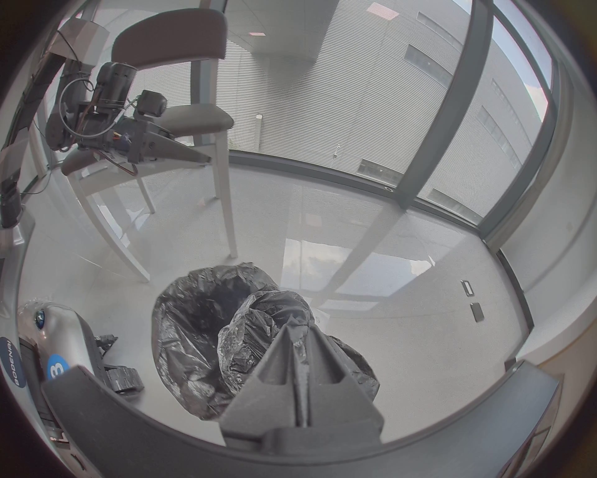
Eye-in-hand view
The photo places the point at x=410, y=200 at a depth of 1029 mm.
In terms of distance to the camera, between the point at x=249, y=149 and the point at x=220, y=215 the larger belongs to the point at x=249, y=149.
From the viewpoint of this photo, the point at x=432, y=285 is 655 mm away.
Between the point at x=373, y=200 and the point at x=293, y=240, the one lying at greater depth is the point at x=373, y=200.
